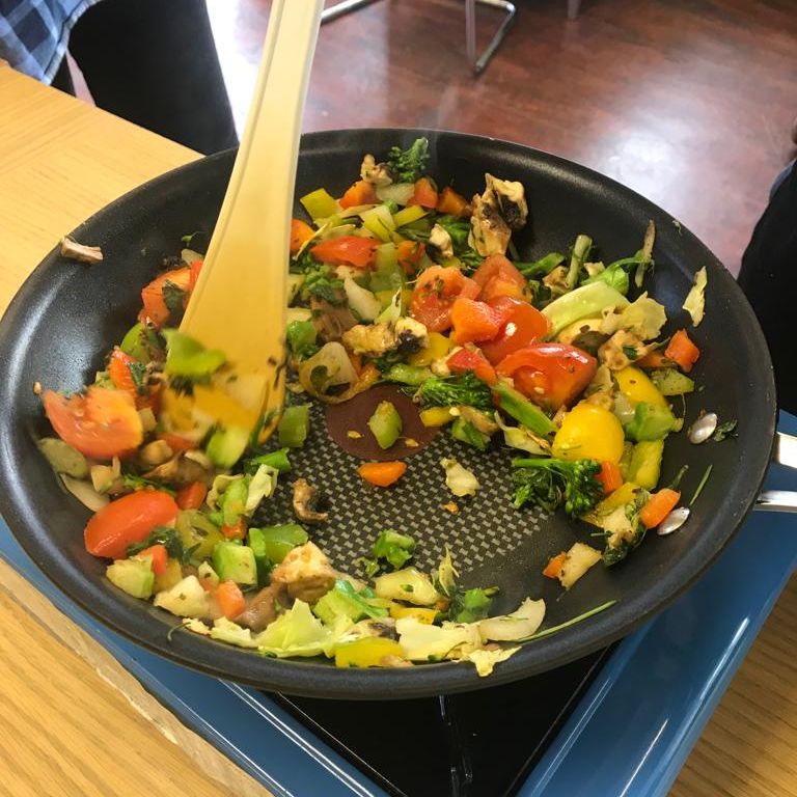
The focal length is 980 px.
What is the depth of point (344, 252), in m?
0.435
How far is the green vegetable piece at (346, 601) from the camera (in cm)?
32.8
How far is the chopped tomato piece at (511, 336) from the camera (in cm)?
40.4
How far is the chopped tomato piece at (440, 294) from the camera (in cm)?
41.9
